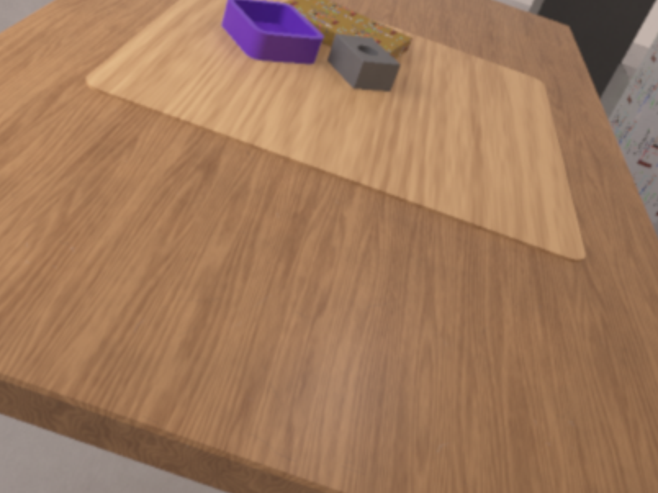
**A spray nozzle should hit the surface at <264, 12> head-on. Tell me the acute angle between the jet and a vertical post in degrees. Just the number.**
89

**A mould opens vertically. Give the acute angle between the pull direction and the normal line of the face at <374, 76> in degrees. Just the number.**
90

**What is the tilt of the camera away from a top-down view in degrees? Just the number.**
57

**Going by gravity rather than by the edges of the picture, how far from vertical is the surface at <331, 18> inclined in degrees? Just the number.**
90

